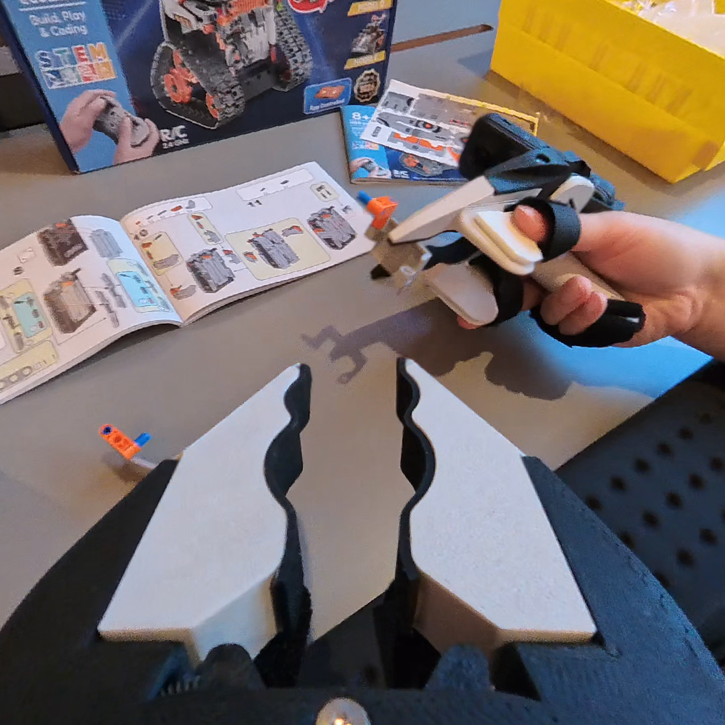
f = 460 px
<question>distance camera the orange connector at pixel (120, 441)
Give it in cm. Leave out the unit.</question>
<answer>23.5</answer>
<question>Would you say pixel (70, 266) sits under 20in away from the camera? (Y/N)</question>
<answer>Y.</answer>
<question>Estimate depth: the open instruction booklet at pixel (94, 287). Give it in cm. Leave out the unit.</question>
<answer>31.4</answer>
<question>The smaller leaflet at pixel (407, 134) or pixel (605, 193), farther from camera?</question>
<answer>smaller leaflet at pixel (407, 134)</answer>
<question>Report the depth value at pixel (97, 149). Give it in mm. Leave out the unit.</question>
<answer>405</answer>
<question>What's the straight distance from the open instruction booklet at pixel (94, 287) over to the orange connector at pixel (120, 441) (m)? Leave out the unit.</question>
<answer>0.133</answer>
